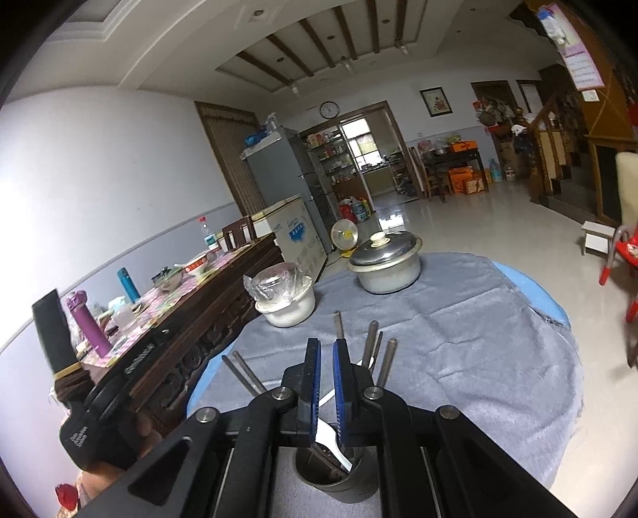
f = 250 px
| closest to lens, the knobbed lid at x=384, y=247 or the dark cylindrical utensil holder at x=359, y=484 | dark cylindrical utensil holder |
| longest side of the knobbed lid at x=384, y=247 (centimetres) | 18.8 |
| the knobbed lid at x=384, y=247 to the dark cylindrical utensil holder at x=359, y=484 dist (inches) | 21.2 |
